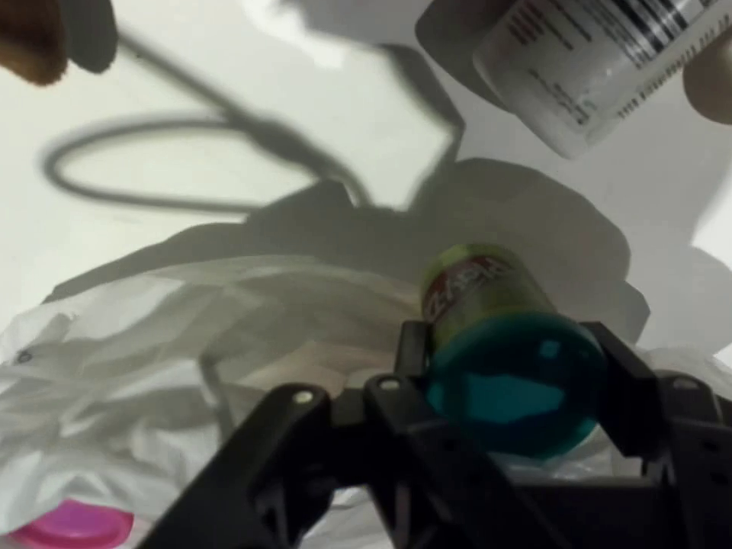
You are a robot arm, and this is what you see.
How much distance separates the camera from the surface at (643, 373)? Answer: 13 centimeters
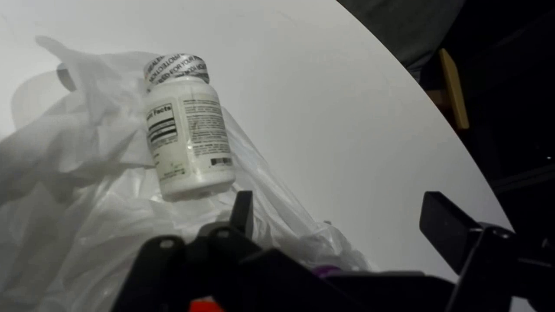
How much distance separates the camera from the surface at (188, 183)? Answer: 18 centimeters
